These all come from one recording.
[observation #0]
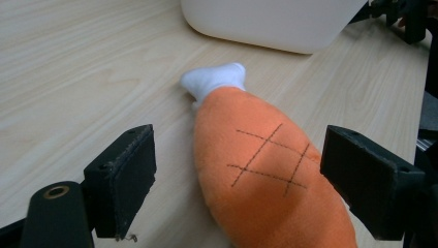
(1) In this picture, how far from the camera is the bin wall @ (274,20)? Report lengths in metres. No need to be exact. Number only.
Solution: 0.21
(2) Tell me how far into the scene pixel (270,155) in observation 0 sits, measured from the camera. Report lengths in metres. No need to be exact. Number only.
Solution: 0.13
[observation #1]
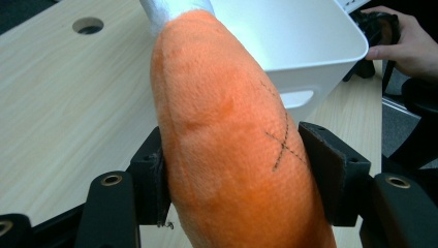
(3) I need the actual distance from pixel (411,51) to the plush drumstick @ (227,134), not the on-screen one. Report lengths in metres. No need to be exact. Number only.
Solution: 0.39
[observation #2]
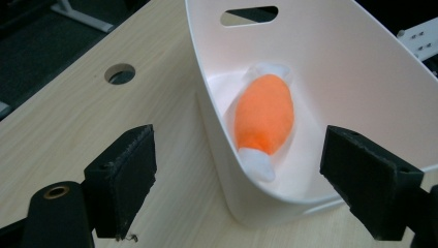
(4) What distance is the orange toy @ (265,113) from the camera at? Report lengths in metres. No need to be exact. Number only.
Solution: 0.27
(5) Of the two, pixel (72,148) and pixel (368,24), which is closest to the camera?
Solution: pixel (368,24)
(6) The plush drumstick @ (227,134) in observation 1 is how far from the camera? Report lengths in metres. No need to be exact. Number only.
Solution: 0.07
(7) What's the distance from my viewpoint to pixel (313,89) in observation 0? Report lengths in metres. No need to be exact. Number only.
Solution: 0.23
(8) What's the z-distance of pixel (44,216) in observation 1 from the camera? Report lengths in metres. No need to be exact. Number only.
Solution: 0.23
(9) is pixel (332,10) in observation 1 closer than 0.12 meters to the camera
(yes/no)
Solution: No
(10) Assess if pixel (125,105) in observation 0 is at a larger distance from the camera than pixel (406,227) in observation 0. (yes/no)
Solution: Yes
